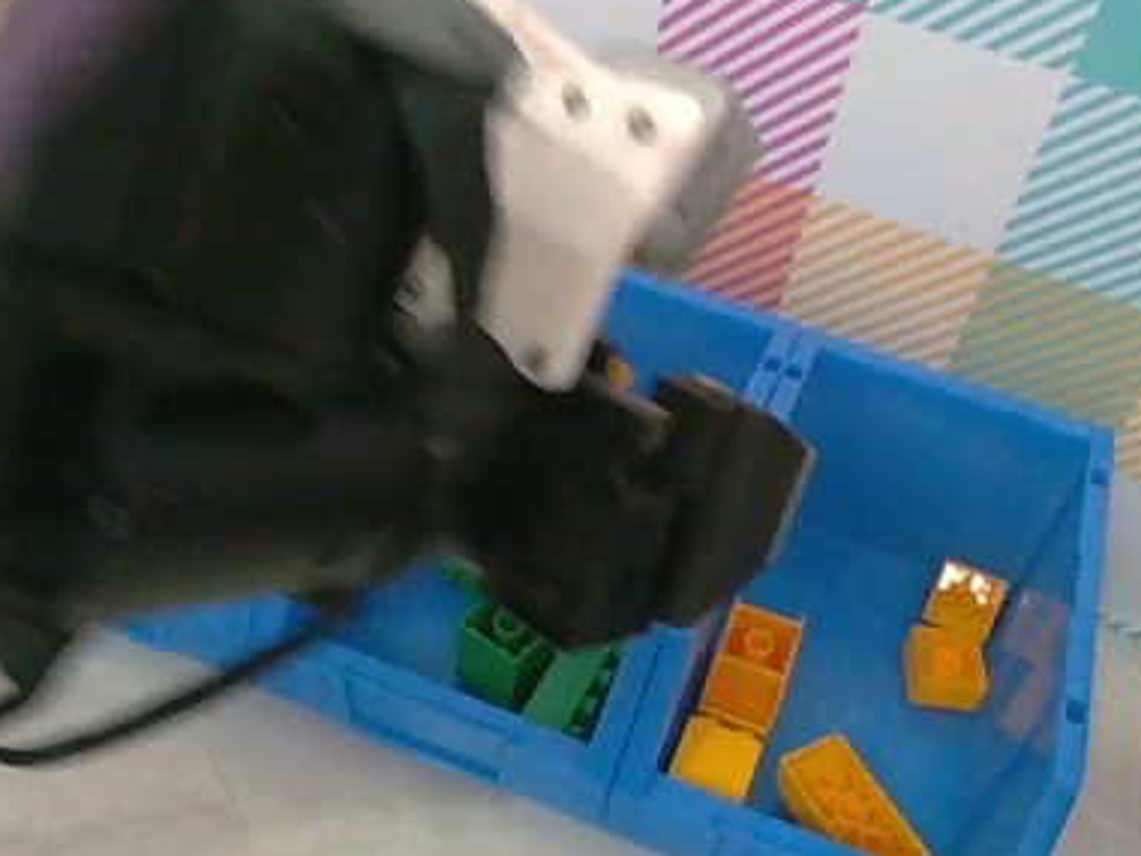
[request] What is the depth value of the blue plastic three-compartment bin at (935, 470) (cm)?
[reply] 57.1 cm.
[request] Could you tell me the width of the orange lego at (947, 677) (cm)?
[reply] 3.7 cm.
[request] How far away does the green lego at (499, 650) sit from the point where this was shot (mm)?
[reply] 484 mm.
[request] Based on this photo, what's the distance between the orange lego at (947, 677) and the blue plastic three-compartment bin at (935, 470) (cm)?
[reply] 10.0 cm.
